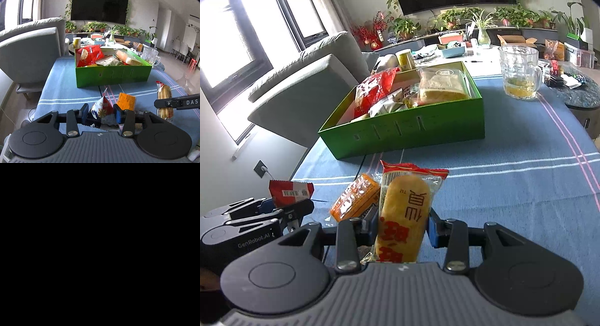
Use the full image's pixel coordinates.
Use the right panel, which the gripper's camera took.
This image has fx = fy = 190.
Seen from the camera, the long yellow bread packet at 404,213 lies at a depth of 4.7 inches.
Between the surface at 515,175 and the surface at 342,139, the one closer to the camera is the surface at 515,175.
The depth of the surface at 507,254 is 2.2 inches.
Of the surface at 412,209 and the surface at 359,174, the one farther from the camera is the surface at 359,174.
In this image, the depth of the surface at 393,150 is roughly 12.3 inches.
The depth of the surface at 521,186 is 7.5 inches.
